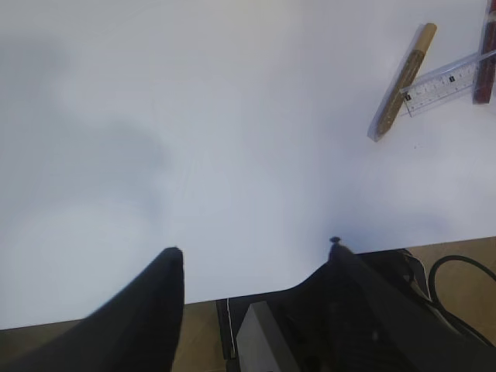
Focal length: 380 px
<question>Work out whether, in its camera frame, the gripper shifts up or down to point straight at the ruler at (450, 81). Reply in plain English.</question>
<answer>Going by the hand-eye camera, the hand must shift toward the ruler at (450, 81) up.</answer>
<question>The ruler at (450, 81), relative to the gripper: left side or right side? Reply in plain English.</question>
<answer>To reach the ruler at (450, 81), the hand has to go right.</answer>
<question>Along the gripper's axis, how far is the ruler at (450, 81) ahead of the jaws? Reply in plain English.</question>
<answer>Only counting the approach direction, the ruler at (450, 81) is forward of the fingertip plane by 29.9 cm.</answer>
